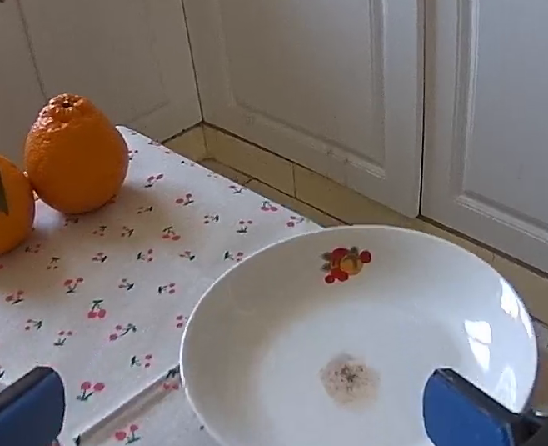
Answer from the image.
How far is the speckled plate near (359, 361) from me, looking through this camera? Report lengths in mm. 329 millimetres
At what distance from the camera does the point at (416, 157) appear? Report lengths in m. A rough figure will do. 1.07 metres
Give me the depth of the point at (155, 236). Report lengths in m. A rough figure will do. 0.45 metres
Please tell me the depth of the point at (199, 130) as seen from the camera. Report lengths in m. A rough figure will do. 1.53 metres
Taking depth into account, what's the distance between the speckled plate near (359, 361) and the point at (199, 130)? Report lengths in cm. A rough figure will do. 126 centimetres
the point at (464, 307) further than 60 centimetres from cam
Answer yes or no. no
